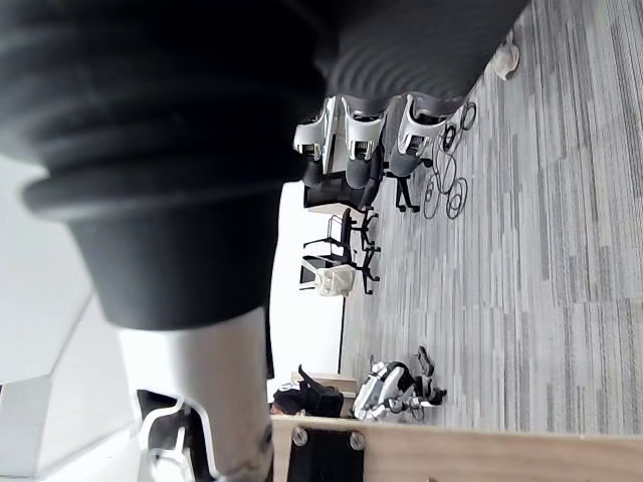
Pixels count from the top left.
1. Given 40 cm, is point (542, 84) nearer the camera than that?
nope
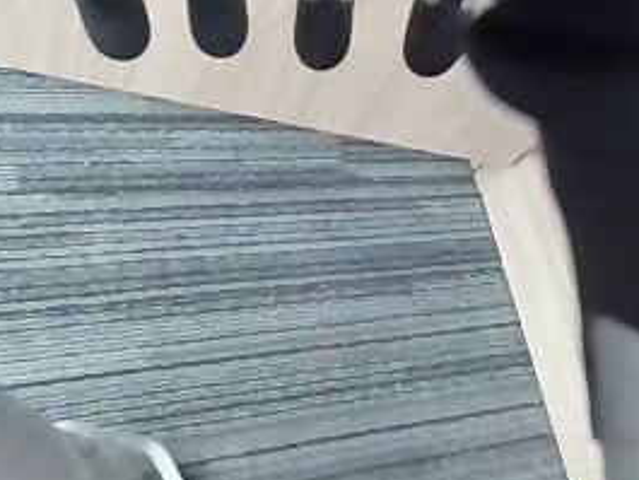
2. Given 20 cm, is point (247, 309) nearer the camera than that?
nope
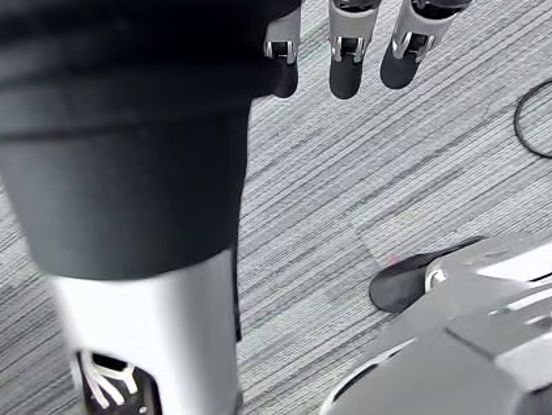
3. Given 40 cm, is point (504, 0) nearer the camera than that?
nope
